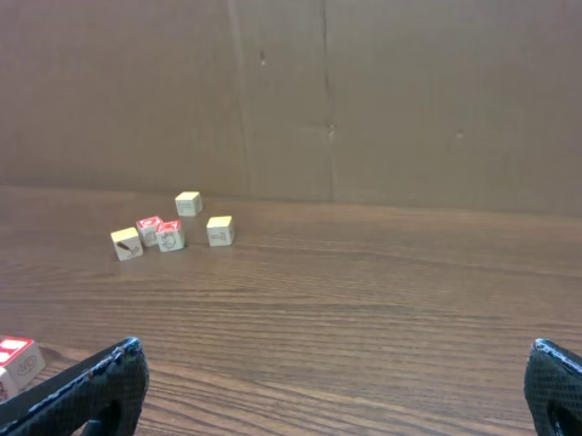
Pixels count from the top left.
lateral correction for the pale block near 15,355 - Left
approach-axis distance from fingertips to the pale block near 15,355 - 17.2 cm
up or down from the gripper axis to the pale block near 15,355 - Down
